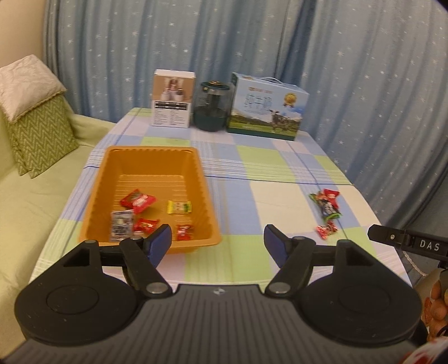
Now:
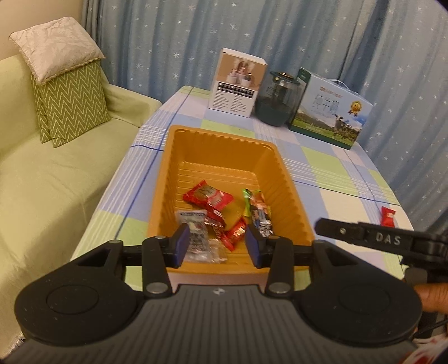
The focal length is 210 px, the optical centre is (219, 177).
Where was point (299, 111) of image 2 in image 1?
[232, 114]
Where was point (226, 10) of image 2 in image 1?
[165, 31]
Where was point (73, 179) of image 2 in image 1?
[49, 204]
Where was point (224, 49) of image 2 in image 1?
[156, 71]
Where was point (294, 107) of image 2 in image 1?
[227, 111]
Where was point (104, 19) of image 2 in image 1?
[63, 53]
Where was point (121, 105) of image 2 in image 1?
[85, 132]
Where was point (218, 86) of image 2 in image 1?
[155, 105]
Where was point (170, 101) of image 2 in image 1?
[118, 125]
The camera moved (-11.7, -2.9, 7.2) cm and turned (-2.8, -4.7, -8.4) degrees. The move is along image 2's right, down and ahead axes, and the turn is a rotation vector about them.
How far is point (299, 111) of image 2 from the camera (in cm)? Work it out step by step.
Same point in image 1: (232, 114)
Lens distortion: too large to triangulate
Estimated depth ≈ 61.3 cm
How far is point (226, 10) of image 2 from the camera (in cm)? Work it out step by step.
Same point in image 1: (165, 31)
Lens distortion: too large to triangulate
Estimated depth ≈ 71.6 cm
